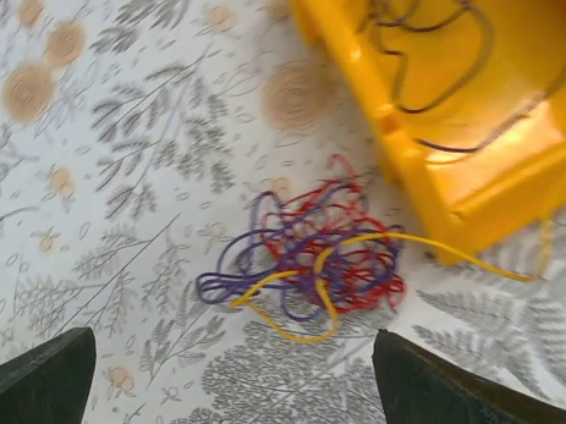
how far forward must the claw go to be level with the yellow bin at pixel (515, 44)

About 6.1 inches, forward only.

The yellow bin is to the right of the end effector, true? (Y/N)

Y

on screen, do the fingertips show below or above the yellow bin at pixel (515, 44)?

In the 2D image, the fingertips are below the yellow bin at pixel (515, 44).

